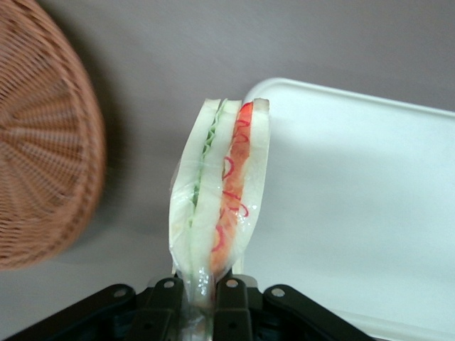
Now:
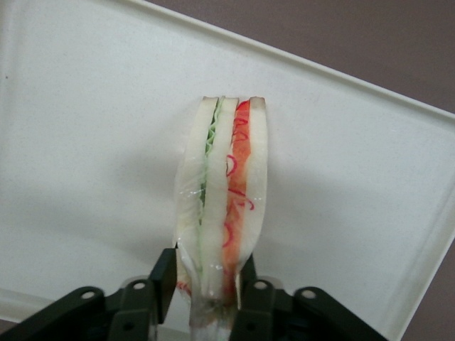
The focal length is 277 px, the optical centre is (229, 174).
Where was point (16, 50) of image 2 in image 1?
hidden
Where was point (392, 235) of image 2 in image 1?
out of view
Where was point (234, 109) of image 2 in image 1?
moved
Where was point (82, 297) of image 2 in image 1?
on the gripper
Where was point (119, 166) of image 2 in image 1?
[321, 202]
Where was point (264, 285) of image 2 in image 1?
on the gripper
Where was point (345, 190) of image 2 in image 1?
out of view
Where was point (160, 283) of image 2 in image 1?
on the gripper
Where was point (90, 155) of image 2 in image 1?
[301, 196]
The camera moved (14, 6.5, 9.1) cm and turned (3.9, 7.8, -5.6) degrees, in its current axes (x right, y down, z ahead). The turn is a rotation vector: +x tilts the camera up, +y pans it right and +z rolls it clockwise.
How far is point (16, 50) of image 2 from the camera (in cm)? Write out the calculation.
Match in image 1: hidden, so can't triangulate
Estimated depth ≈ 19.3 cm
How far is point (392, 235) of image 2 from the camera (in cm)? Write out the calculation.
Match in image 1: out of view, so can't triangulate
Estimated depth ≈ 23.3 cm
